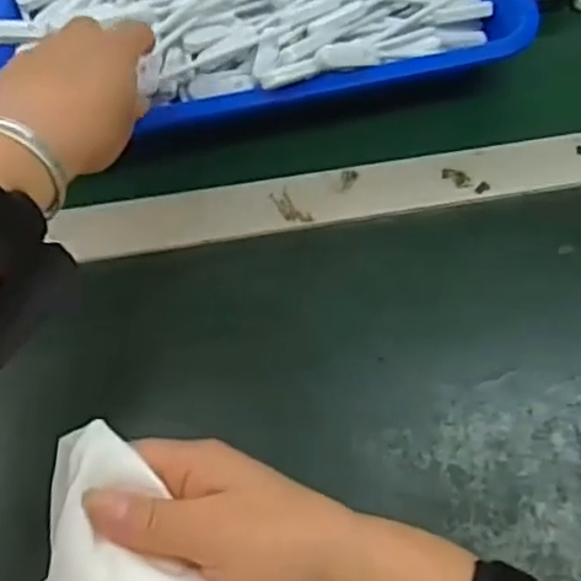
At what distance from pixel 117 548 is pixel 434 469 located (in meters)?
0.174

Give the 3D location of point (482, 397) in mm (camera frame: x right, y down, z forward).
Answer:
(106, 58, 422)

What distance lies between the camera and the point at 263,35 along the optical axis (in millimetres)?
500

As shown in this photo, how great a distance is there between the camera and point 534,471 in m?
0.406

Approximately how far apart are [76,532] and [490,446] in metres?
0.218

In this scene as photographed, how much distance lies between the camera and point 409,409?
42.6 centimetres

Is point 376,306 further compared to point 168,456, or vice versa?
point 376,306

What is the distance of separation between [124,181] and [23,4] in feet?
0.478

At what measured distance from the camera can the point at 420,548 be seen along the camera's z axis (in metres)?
0.331

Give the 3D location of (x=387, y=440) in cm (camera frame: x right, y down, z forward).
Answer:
(5.3, 8.1, 42.1)

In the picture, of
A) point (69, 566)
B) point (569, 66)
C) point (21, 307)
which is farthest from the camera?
point (569, 66)

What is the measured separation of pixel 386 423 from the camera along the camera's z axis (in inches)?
16.76

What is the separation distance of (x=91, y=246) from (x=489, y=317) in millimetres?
239

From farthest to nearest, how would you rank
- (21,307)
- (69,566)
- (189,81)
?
(189,81) → (21,307) → (69,566)

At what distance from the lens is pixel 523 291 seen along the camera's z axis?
447mm

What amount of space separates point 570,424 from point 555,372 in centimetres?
3.0

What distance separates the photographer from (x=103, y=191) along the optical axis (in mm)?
520

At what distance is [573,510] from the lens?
0.393m

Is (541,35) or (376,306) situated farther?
(541,35)

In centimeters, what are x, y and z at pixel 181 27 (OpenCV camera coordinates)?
(-7.3, -17.6, 49.4)

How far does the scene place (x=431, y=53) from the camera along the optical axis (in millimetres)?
512

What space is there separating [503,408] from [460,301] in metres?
0.065
